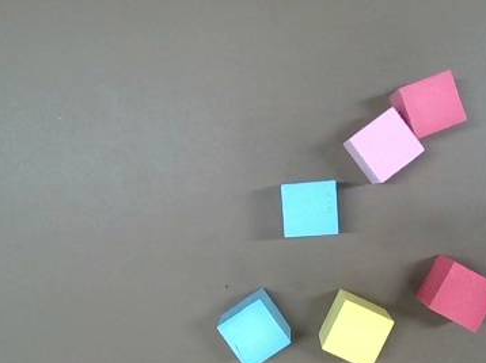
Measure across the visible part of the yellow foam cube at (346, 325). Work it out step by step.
Physical size ≈ 6.7 cm
Edges: (327, 317), (383, 342)
Size in the image = √((383 − 327)² + (342 − 317)²) = 61 px
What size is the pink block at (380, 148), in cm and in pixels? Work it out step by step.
Physical size ≈ 6.6 cm
Edges: (359, 165), (408, 128)
Size in the image = √((408 − 359)² + (165 − 128)²) = 61 px
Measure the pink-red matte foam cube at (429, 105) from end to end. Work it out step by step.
Physical size ≈ 6.5 cm
Edges: (403, 115), (459, 95)
Size in the image = √((459 − 403)² + (115 − 95)²) = 59 px
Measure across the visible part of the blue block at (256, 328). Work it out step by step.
Physical size ≈ 6.8 cm
Edges: (229, 347), (280, 313)
Size in the image = √((280 − 229)² + (347 − 313)²) = 61 px
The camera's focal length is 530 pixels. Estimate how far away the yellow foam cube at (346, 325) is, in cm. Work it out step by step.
Depth = focal length × physical size ÷ size in the image = 530 × 6.7 ÷ 61 = 58.2 cm
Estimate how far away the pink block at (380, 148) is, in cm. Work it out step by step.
Depth = focal length × physical size ÷ size in the image = 530 × 6.6 ÷ 61 = 57.3 cm
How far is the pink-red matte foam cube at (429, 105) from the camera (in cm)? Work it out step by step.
Depth = focal length × physical size ÷ size in the image = 530 × 6.5 ÷ 59 = 58.4 cm
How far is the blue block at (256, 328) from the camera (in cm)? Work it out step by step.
Depth = focal length × physical size ÷ size in the image = 530 × 6.8 ÷ 61 = 59.1 cm
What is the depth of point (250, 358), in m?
0.59
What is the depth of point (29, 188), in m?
0.64
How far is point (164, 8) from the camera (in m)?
0.63
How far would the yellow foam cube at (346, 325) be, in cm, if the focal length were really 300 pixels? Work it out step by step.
Depth = focal length × physical size ÷ size in the image = 300 × 6.7 ÷ 61 = 33.0 cm
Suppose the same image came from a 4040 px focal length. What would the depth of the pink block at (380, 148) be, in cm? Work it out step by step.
Depth = focal length × physical size ÷ size in the image = 4040 × 6.6 ÷ 61 = 437.1 cm
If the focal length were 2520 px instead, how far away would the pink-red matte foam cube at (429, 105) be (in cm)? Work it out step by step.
Depth = focal length × physical size ÷ size in the image = 2520 × 6.5 ÷ 59 = 277.6 cm
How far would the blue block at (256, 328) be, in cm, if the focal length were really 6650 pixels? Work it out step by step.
Depth = focal length × physical size ÷ size in the image = 6650 × 6.8 ÷ 61 = 741.3 cm
